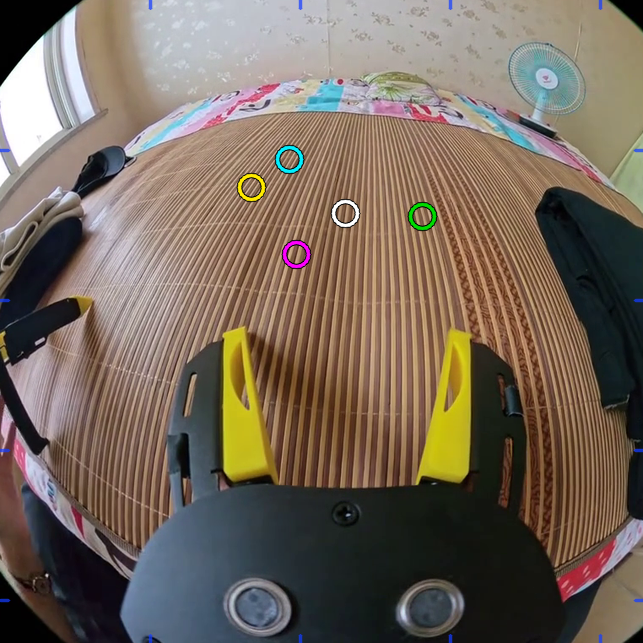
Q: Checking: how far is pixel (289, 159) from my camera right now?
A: 32 cm
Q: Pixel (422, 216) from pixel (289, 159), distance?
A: 23 cm
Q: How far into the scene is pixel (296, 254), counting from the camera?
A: 20 cm
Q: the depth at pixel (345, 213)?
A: 23 cm
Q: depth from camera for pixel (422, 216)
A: 22 cm
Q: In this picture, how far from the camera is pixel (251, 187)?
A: 28 cm
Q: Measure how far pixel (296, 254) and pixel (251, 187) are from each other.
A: 15 cm
